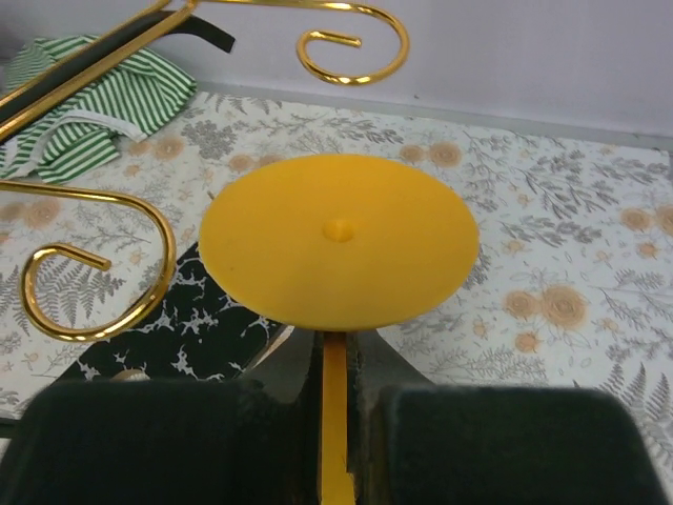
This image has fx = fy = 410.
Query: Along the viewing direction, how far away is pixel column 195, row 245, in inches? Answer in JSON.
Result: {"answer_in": 17.7}
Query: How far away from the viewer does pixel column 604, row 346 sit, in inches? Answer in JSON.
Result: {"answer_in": 15.3}
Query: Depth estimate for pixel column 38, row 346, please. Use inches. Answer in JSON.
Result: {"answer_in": 16.8}
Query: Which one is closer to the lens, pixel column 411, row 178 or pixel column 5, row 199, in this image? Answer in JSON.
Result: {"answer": "pixel column 411, row 178"}
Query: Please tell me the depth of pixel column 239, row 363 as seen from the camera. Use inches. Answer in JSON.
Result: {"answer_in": 15.2}
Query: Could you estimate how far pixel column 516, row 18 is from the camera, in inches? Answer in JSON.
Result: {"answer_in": 16.9}
